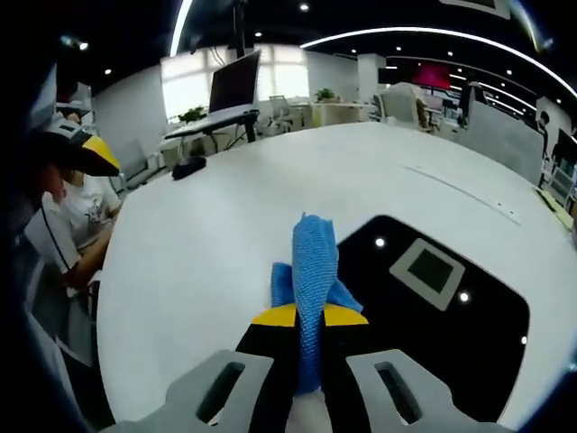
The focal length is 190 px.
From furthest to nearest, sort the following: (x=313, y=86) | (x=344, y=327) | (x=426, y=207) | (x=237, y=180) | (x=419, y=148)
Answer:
(x=313, y=86) → (x=419, y=148) → (x=237, y=180) → (x=426, y=207) → (x=344, y=327)

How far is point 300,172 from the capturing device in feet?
1.101

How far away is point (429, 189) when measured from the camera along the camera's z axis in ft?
0.858

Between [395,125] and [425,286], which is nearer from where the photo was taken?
[425,286]

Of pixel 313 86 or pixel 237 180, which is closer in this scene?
pixel 237 180

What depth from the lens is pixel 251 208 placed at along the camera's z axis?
0.827ft

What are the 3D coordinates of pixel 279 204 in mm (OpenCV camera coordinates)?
(-26, -22, 255)

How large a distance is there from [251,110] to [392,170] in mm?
494

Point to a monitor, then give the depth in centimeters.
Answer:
[232,83], 58.5 centimeters

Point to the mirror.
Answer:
[433,307]

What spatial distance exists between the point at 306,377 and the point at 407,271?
0.122m

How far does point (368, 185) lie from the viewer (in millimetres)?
281

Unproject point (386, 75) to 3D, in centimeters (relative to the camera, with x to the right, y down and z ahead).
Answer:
(165.4, -275.2, 252.1)

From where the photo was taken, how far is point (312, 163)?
372mm

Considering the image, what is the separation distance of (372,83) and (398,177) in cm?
596.1

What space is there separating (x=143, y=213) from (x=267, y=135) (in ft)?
13.865

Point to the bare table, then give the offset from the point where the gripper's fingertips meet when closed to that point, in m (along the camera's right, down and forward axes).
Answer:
(198, 244), offset (-0.129, -0.028, 0.074)

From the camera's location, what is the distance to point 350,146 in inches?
18.24

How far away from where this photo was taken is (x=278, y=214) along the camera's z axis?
237mm

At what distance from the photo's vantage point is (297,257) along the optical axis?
4.67 inches

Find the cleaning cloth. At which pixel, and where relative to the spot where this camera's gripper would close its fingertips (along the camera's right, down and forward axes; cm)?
(312,271), offset (-0.3, -2.6, -1.8)
